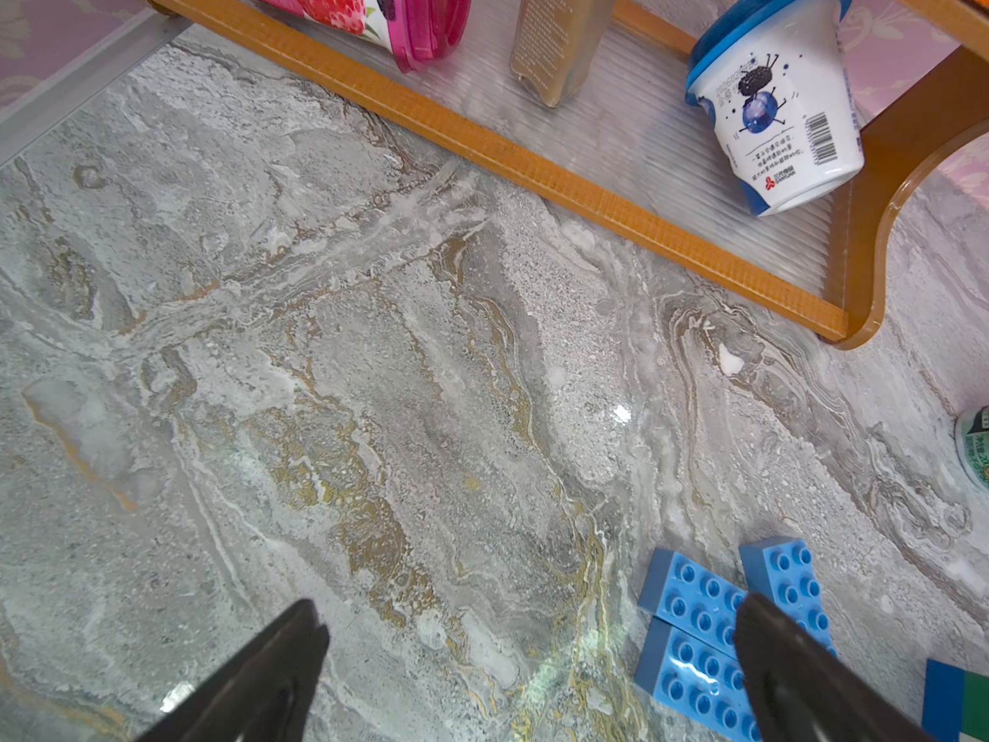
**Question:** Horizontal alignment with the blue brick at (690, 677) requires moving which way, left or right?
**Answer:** Right

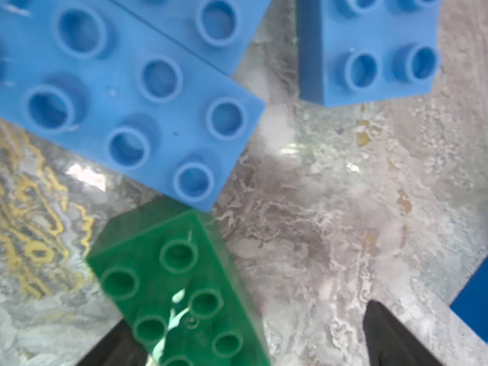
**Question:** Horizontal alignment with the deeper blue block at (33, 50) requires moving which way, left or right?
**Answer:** Left

